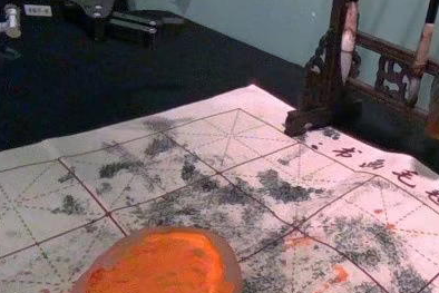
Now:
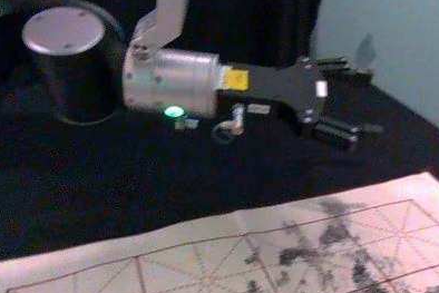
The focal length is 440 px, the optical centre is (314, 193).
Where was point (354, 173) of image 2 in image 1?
[180, 94]
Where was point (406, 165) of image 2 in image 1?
[231, 81]
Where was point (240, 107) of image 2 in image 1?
[13, 8]
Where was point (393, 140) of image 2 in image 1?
[219, 65]
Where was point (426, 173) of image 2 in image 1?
[252, 85]
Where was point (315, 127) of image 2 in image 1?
[108, 22]
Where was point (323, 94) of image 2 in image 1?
out of view
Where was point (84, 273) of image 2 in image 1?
out of view
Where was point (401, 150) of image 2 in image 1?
[228, 71]
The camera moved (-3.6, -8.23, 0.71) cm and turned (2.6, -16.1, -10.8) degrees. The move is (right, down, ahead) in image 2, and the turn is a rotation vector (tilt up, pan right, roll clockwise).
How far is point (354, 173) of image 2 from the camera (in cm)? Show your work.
In image 1: (180, 94)
Lens distortion: small
With the camera's turn undone = (180, 94) rotated by (-2.6, 16.1, 10.8) degrees = (325, 107)
Parallax in y = 107 − 173 = -66 px
Pixels from centre = 107 − 193 = -86 px
Depth = (focal length × move down − pixels from centre × move ahead) ÷ parallax = (440 × (-8.23) − (-86) × 0.71) ÷ (-66) = (-3621.2 − (-61.06)) ÷ (-66) = -3560.14 ÷ (-66) = 53.9 cm
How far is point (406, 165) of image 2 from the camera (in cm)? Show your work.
In image 1: (231, 81)
Lens distortion: small
With the camera's turn undone = (231, 81) rotated by (-2.6, 16.1, 10.8) degrees = (375, 101)
Parallax in y = 101 − 165 = -64 px
Pixels from centre = 101 − 193 = -92 px
Depth = (focal length × move down − pixels from centre × move ahead) ÷ parallax = (440 × (-8.23) − (-92) × 0.71) ÷ (-64) = (-3621.2 − (-65.32)) ÷ (-64) = -3555.88 ÷ (-64) = 55.6 cm
